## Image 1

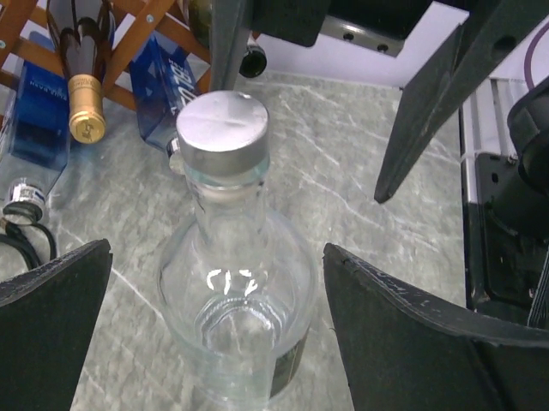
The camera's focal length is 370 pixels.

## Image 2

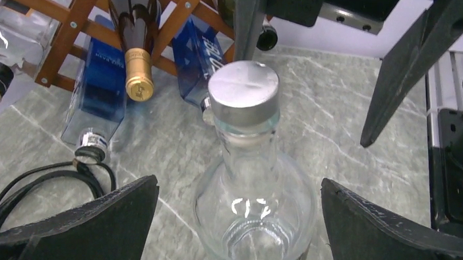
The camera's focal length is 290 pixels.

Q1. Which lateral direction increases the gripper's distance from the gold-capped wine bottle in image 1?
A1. right

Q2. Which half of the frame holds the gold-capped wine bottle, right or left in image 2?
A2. left

